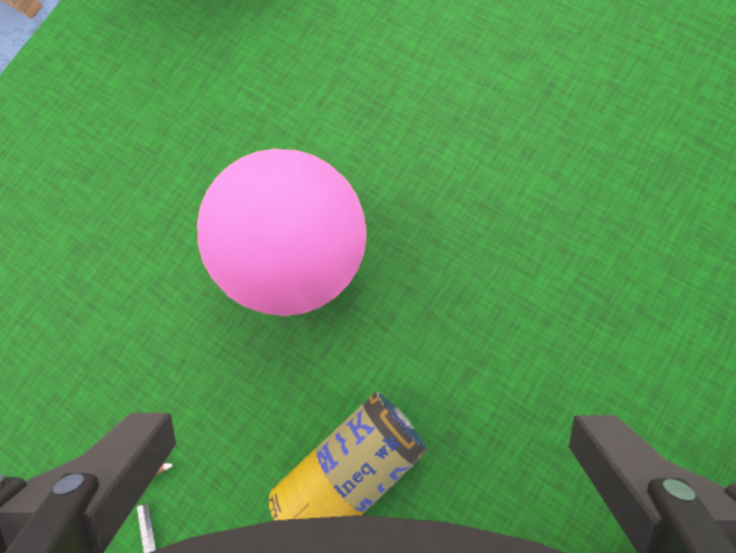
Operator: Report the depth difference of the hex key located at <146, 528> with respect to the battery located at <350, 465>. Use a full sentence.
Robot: The hex key located at <146, 528> is farther from the camera than the battery located at <350, 465> by 2.3 cm.
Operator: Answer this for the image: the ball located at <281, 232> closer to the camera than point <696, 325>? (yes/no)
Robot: yes
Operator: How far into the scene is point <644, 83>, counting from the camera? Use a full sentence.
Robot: The estimated depth of point <644, 83> from the camera is 17.0 cm.
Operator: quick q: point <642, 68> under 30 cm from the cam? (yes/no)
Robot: yes
